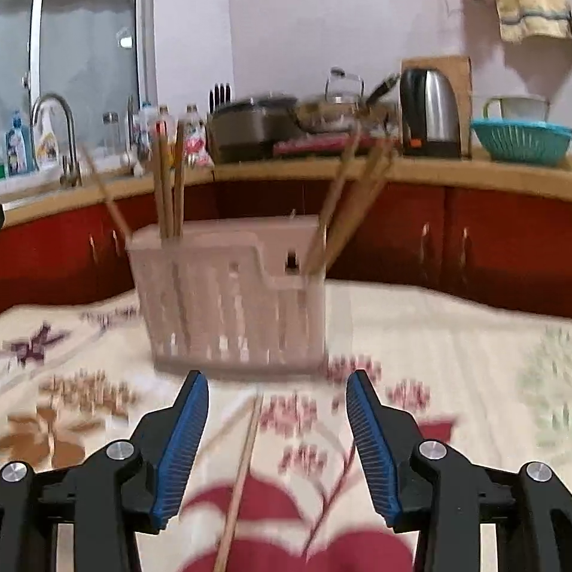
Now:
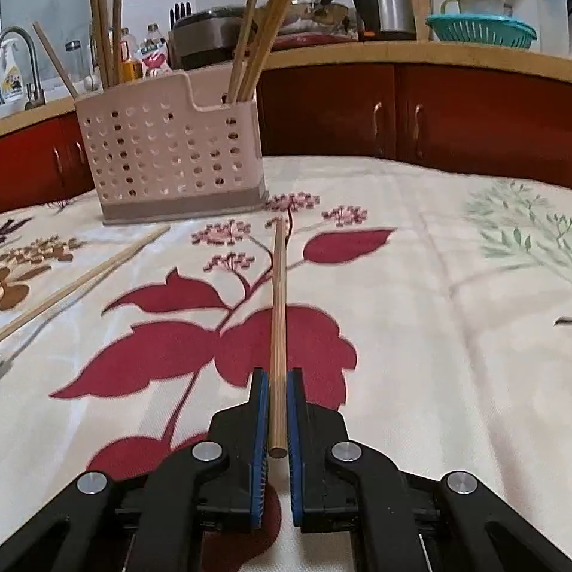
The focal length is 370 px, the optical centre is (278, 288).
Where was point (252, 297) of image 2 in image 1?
[332, 511]
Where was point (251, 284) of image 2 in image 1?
[328, 493]
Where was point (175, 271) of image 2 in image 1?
[248, 468]
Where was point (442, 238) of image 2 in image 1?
[500, 427]
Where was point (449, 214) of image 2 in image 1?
[505, 392]
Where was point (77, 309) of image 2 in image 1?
hidden
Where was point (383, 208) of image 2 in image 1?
[444, 385]
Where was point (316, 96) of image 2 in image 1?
hidden
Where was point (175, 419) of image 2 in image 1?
out of view
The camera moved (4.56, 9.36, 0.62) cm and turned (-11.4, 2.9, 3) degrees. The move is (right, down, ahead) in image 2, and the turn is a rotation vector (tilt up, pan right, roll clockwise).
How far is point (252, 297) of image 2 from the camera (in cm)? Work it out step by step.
Match in image 1: (332, 511)
Lens distortion: too large to triangulate
Estimated depth ≈ 22.7 cm
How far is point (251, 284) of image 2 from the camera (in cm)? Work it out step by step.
Match in image 1: (328, 493)
Lens distortion: too large to triangulate
Estimated depth ≈ 24.0 cm
